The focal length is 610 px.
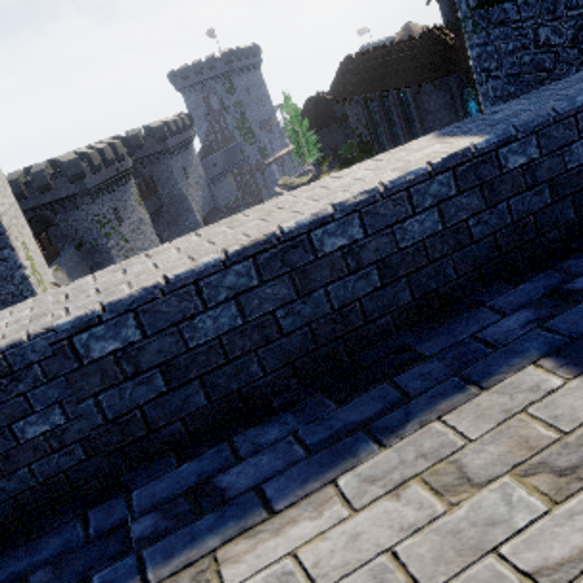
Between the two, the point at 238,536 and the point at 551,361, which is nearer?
the point at 238,536

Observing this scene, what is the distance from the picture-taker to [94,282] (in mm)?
4088

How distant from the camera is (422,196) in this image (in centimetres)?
408

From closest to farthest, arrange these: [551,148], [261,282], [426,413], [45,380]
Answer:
[426,413], [45,380], [261,282], [551,148]

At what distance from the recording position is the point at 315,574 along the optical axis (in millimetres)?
2577

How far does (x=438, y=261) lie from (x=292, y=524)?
6.89 feet

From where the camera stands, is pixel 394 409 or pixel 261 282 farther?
pixel 261 282

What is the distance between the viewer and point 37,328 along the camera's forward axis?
348 centimetres

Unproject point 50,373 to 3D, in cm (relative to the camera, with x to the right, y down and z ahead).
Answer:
(-133, 44, 352)

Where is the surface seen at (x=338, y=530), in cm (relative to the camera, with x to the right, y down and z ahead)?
(21, 103, 276)

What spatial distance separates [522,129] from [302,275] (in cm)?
193

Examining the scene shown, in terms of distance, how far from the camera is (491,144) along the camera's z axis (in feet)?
13.7

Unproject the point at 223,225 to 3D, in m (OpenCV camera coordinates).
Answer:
(-0.48, -0.49, 4.42)

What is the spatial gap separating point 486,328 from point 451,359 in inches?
14.9

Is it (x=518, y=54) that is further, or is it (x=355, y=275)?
(x=518, y=54)

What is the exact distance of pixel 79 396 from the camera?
360 centimetres

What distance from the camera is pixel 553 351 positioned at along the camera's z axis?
11.2ft

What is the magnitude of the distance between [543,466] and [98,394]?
2.40 metres

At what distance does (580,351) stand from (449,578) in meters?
1.59

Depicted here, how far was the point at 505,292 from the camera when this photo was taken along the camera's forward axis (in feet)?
13.8

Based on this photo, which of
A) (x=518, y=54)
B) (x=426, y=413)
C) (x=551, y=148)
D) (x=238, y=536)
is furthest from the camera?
(x=518, y=54)

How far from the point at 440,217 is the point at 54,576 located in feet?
10.0

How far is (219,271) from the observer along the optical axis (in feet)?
12.2
